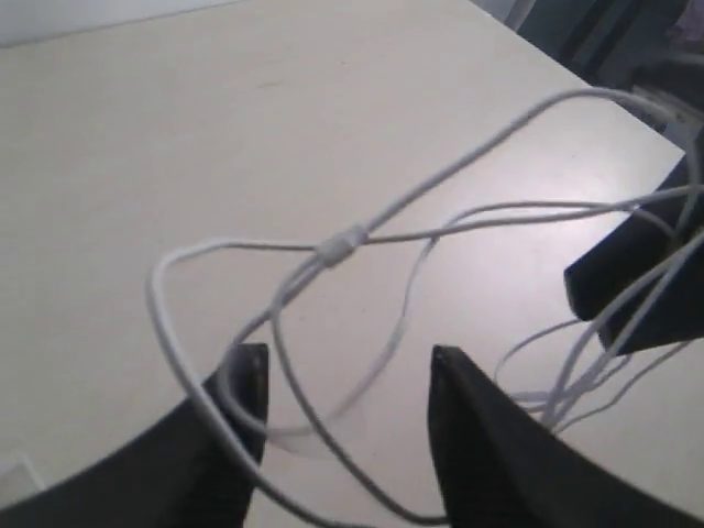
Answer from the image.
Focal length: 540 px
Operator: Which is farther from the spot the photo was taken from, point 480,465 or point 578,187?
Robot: point 578,187
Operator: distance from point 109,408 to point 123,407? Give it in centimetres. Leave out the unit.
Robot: 0.8
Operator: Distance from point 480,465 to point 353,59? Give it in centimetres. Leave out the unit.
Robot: 65.1
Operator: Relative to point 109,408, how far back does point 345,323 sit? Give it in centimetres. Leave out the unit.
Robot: 9.0
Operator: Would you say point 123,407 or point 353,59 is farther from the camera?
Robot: point 353,59
